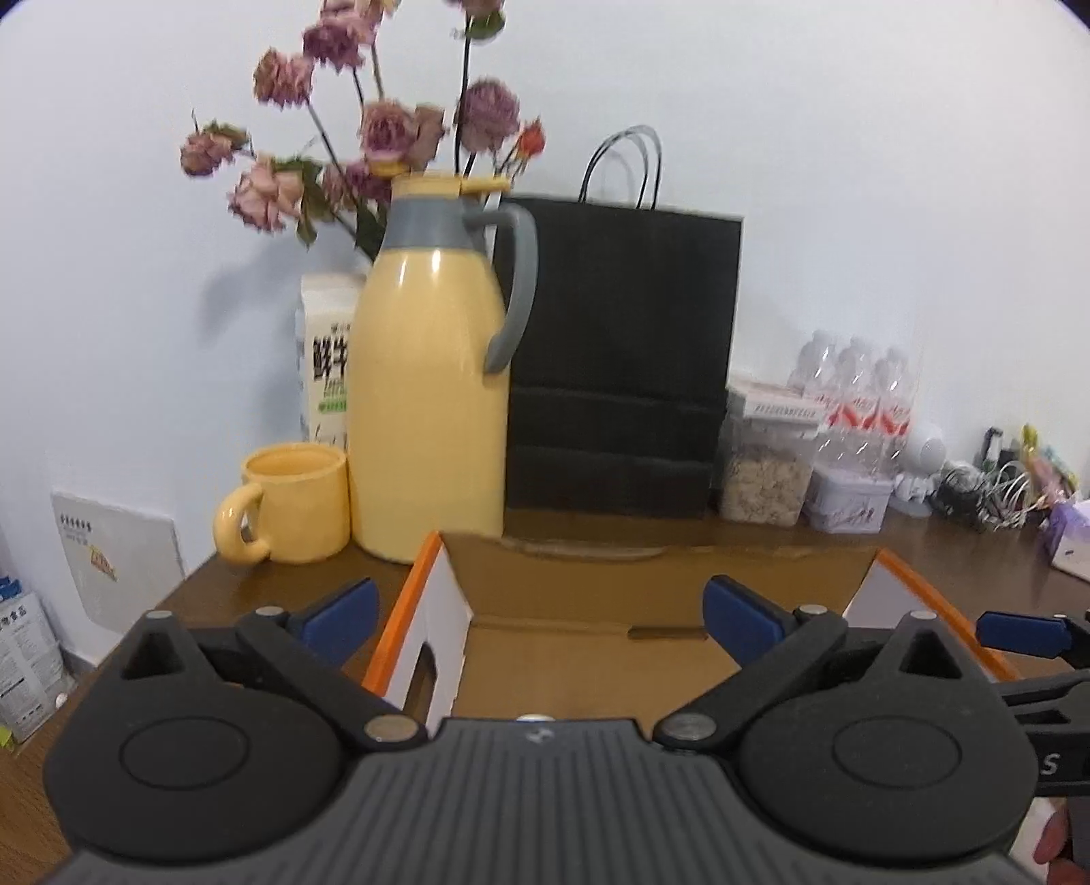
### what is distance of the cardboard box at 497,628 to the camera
32.8 cm.

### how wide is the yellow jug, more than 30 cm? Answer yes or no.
No.

